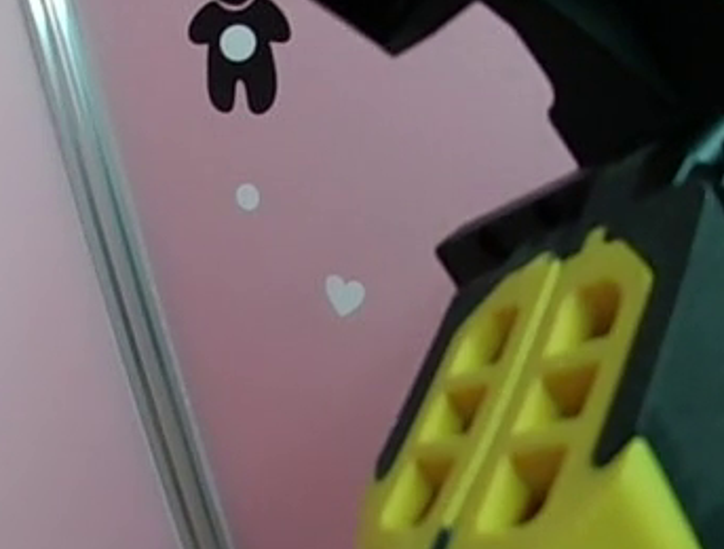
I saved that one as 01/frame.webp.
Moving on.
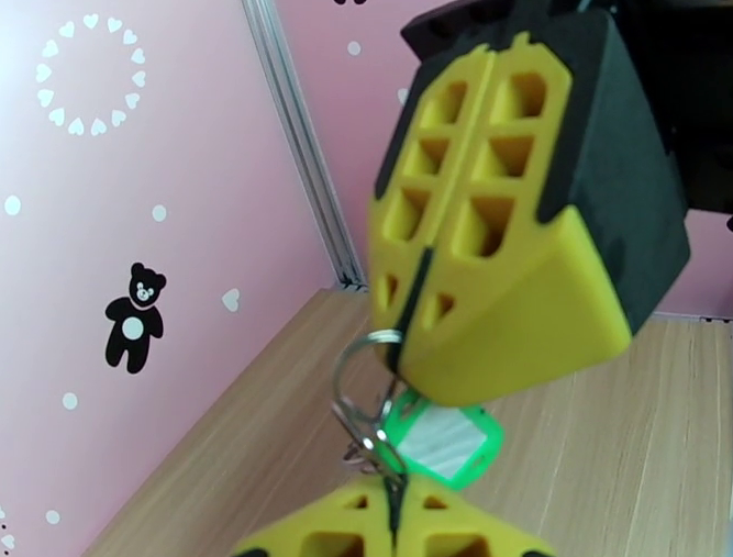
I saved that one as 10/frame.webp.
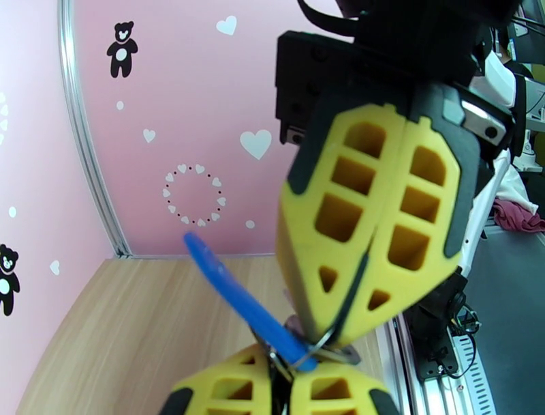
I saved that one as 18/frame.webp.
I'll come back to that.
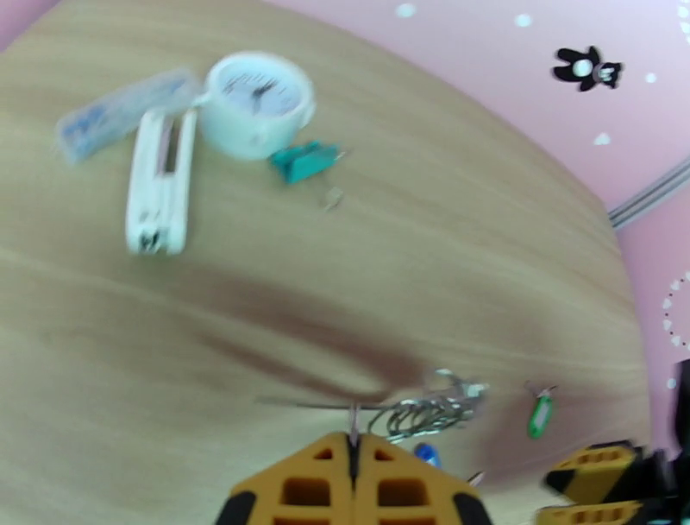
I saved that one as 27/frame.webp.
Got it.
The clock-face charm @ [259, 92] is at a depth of 24.9 cm.
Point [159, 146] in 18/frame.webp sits 64.0 cm from the camera.
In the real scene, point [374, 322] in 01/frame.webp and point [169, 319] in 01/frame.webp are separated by 22.1 cm, point to point.
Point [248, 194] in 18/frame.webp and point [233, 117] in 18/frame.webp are 18.6 cm apart.
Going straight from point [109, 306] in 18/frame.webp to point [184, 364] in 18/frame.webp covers 26.9 cm.
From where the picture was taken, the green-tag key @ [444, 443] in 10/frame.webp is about 8.9 cm away.
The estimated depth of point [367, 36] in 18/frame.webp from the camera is 9.0 cm.
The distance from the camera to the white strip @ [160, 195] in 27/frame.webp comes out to 18.5 cm.
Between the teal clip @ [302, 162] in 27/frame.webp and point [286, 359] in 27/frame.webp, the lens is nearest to point [286, 359] in 27/frame.webp.
